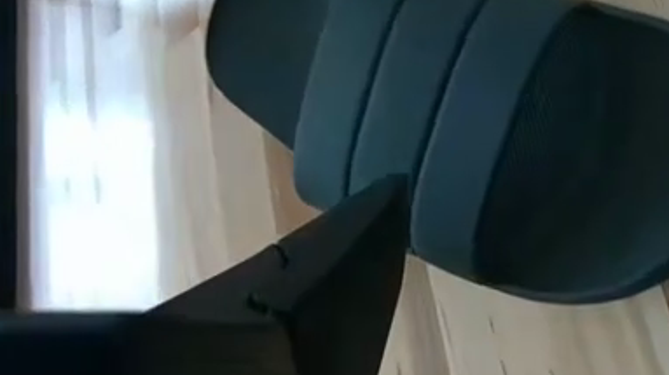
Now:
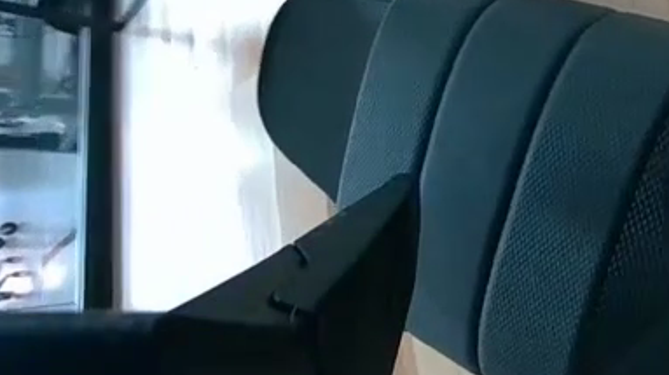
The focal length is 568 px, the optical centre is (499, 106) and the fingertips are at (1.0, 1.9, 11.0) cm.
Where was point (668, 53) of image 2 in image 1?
[549, 10]
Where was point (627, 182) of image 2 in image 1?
[517, 102]
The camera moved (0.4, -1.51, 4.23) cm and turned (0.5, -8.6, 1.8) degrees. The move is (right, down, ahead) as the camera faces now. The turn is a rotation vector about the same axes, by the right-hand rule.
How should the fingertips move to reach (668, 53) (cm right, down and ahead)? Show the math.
Match in image 1: (549, 10)
Lens distortion: small
Without the rotation = (549, 10) rotated by (-0.5, 8.6, -1.8) degrees = (634, 10)
Disparity in y = 10 - 53 = -43 px
Pixels from centre = 10 - 106 = -96 px
Depth = (focal length * move down - pixels from centre * move ahead) / disparity = (568 * (-1.51) - (-96) * 4.23) / (-43) = (-857.68 - (-406.08)) / (-43) = -451.6 / (-43) = 10.5 cm
Right of the camera = (x - centre x) * depth / focal length = (668 - 499) * 10.5 / 568 = 3.1 cm
Down from the camera = (y - centre y) * depth / focal length = (53 - 106) * 10.5 / 568 = -1.0 cm
From the fingertips = (right, down, depth) - fingertips = (3.1, -1.0, 10.5) - (1.0, 1.9, 11.0) = (2.1, -2.9, -0.5) cm
Between the fingers? no
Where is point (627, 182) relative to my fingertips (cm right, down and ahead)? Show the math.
Match in image 1: (517, 102)
Lens distortion: small
Without the rotation = (517, 102) rotated by (-0.5, 8.6, -1.8) degrees = (603, 105)
Disparity in y = 105 - 182 = -77 px
Pixels from centre = 105 - 106 = -1 px
Depth = (focal length * move down - pixels from centre * move ahead) / disparity = (568 * (-1.51) - (-1) * 4.23) / (-77) = (-857.68 - (-4.23)) / (-77) = -853.45 / (-77) = 11.1 cm
Right of the camera = (x - centre x) * depth / focal length = (627 - 499) * 11.1 / 568 = 2.5 cm
Down from the camera = (y - centre y) * depth / focal length = (182 - 106) * 11.1 / 568 = 1.5 cm
From the fingertips = (right, down, depth) - fingertips = (2.5, 1.5, 11.1) - (1.0, 1.9, 11.0) = (1.5, -0.4, 0.1) cm
Between the fingers? yes
